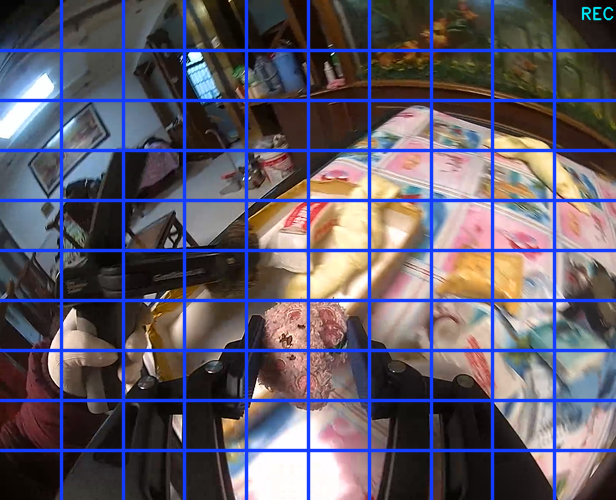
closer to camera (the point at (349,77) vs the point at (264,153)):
point at (349,77)
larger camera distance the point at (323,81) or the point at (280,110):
point at (280,110)
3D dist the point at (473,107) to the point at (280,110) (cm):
124.2
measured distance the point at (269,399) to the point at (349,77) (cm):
152.0
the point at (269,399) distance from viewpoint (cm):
17.1
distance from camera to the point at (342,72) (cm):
107.0
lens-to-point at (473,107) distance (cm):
73.2
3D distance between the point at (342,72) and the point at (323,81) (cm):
16.8
